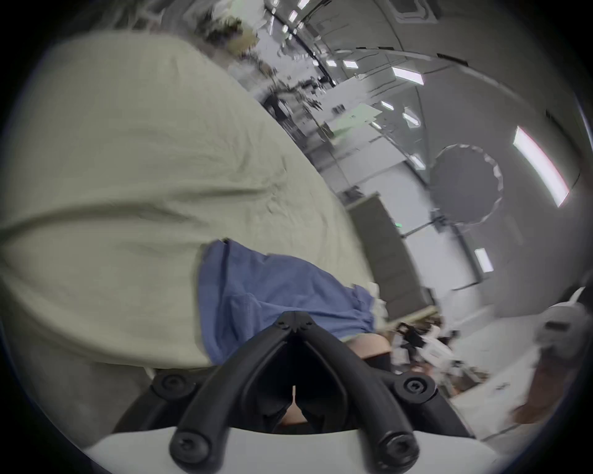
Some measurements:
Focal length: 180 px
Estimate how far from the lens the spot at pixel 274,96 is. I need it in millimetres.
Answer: Roughly 2973 mm from the viewpoint.
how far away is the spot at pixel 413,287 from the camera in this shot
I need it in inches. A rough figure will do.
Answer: Somewhere near 41 in.
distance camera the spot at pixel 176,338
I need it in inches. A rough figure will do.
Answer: 4 in or so.
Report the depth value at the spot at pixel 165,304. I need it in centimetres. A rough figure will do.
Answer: The camera is 11 cm from the spot at pixel 165,304.
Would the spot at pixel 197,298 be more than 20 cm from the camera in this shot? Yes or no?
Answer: no
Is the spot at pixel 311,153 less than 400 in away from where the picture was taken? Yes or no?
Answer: yes
